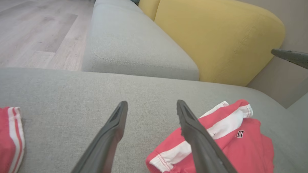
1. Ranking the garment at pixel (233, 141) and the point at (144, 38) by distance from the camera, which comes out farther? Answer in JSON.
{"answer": "point at (144, 38)"}
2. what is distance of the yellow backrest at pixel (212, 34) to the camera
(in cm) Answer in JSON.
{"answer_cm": 67.6}
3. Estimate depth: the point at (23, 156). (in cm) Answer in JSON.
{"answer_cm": 13.8}
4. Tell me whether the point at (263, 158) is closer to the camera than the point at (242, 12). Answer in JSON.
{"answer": true}
